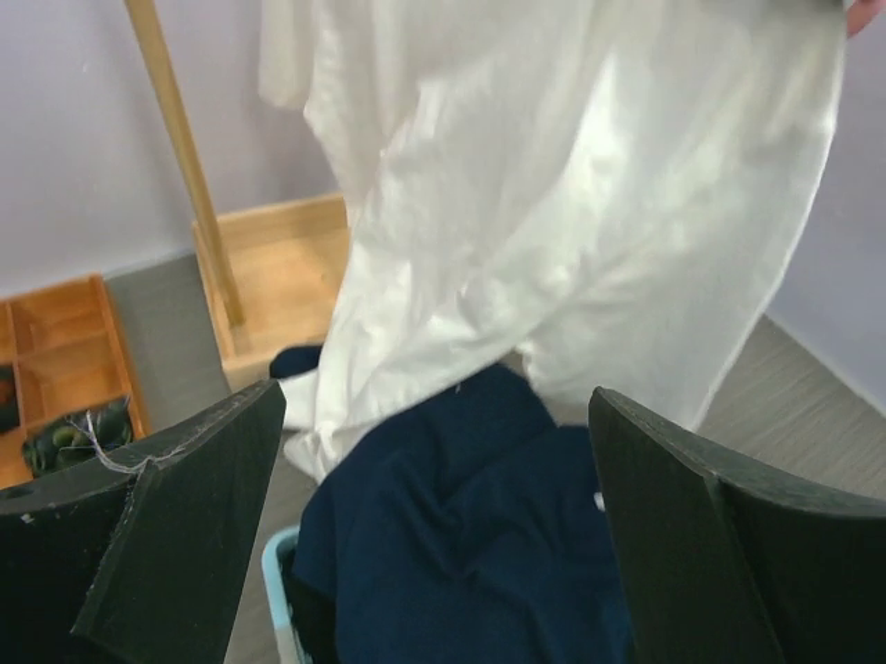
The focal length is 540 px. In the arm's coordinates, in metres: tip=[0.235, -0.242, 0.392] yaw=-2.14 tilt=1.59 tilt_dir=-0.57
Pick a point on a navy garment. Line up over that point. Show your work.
Navy garment: at (457, 542)
Spot straight below the gripper: (403, 600)
Error right in the picture ≈ 0.031 m
Error up in the picture ≈ 0.031 m
Picture right, in the arm's axes = (cos(yaw), sin(yaw)) = (cos(-2.14), sin(-2.14)) = (-0.539, -0.842)
Picture up, in the arm's axes = (-sin(yaw), cos(yaw)) = (0.842, -0.539)
Move = error right · picture right + error up · picture up = 0.031 · (-0.539, -0.842) + 0.031 · (0.842, -0.539) = (0.009, -0.043) m
Target = tip + move = (0.235, -0.242) + (0.009, -0.043) = (0.244, -0.285) m
Length of the move = √(0.009² + (-0.043)²) = 0.044 m
Lined up to begin with (within 0.02 m)? 0.044 ≥ 0.02, so no
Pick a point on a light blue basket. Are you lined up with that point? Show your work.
Light blue basket: at (281, 545)
Spot straight below the gripper: (403, 600)
Error right in the picture ≈ -0.090 m
Error up in the picture ≈ 0.057 m
Picture right, in the arm's axes = (cos(yaw), sin(yaw)) = (cos(-2.14), sin(-2.14)) = (-0.539, -0.842)
Picture up, in the arm's axes = (-sin(yaw), cos(yaw)) = (0.842, -0.539)
Move = error right · picture right + error up · picture up = -0.090 · (-0.539, -0.842) + 0.057 · (0.842, -0.539) = (0.097, 0.045) m
Target = tip + move = (0.235, -0.242) + (0.097, 0.045) = (0.332, -0.197) m
Length of the move = √(0.097² + 0.045²) = 0.107 m
Lined up (within 0.02 m)? 0.107 ≥ 0.02, so no
